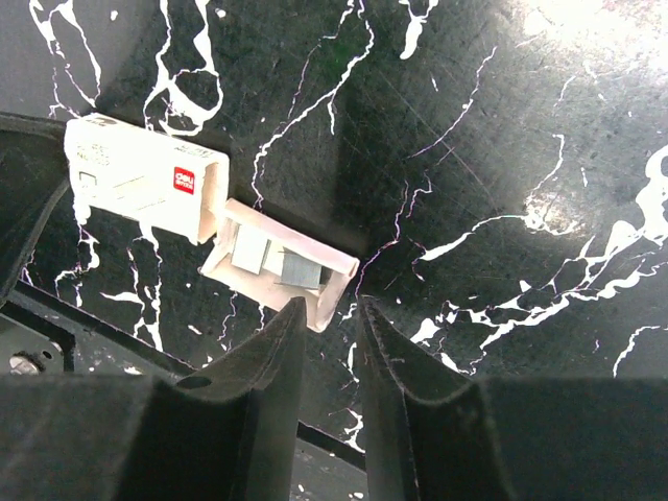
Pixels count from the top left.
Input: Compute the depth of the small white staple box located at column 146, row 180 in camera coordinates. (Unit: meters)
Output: About 0.141 meters.
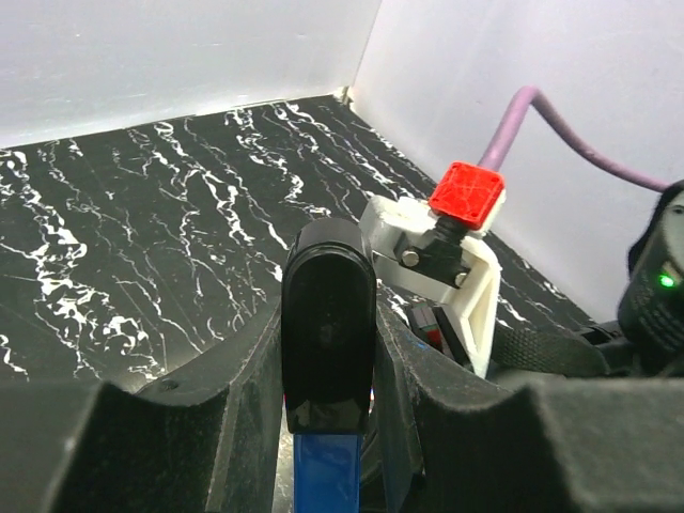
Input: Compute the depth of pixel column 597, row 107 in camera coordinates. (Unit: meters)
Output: About 0.573 meters.
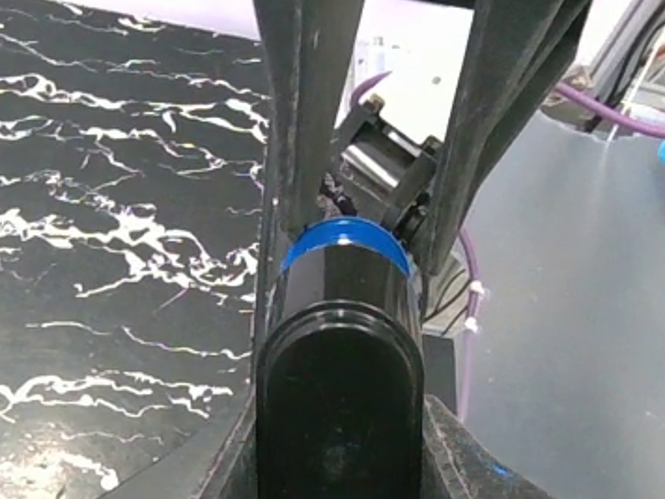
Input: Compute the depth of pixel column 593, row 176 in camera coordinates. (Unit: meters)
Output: About 0.715 meters.
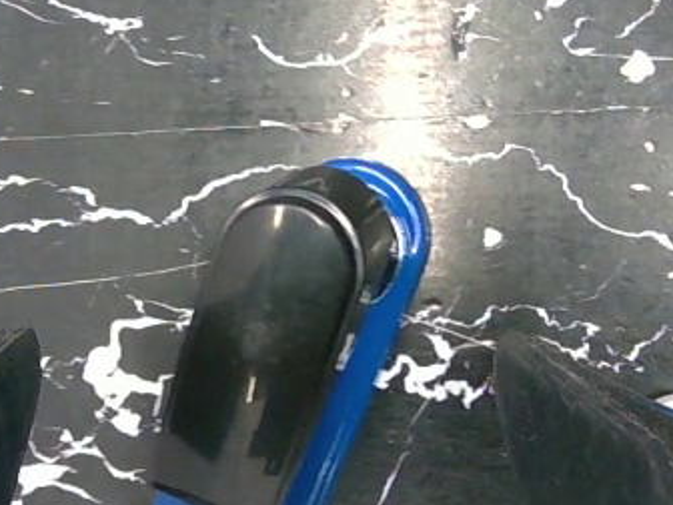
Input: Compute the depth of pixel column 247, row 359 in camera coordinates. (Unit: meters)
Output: About 0.135 meters.
